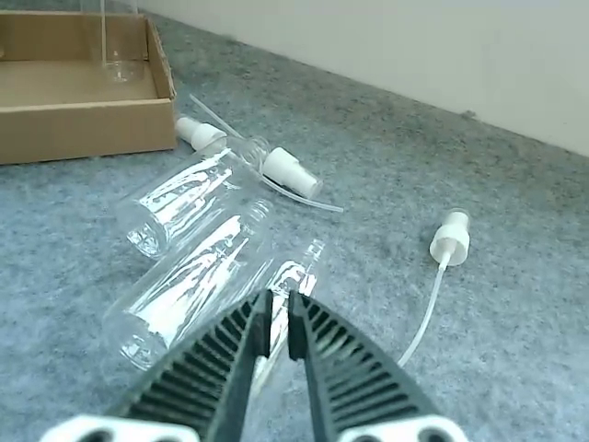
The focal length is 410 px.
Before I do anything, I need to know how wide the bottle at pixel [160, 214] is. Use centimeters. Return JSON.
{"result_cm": 3.4}
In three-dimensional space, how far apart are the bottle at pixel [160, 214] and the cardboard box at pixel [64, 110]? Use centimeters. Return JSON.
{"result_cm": 9.9}
